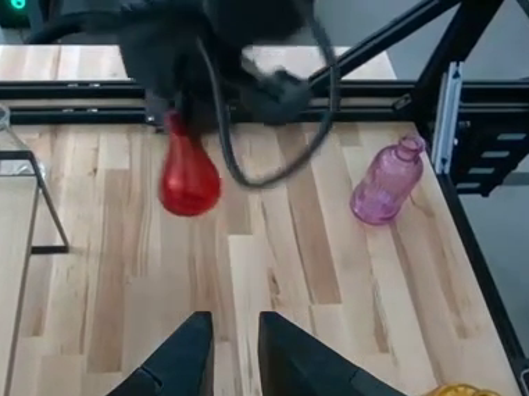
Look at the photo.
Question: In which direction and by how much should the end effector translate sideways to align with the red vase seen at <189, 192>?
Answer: Left by 0.9 inches.

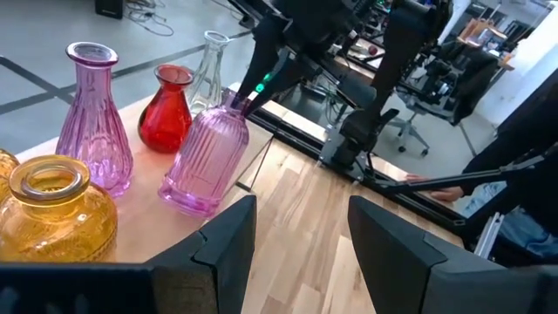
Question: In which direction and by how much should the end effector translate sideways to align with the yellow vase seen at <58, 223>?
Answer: Left by 5.1 inches.

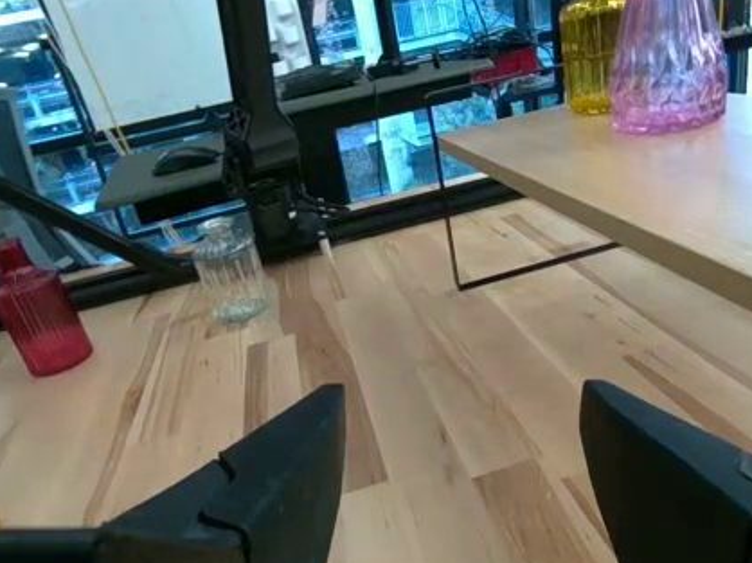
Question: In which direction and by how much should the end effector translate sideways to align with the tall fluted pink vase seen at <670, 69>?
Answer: Right by 5.6 inches.

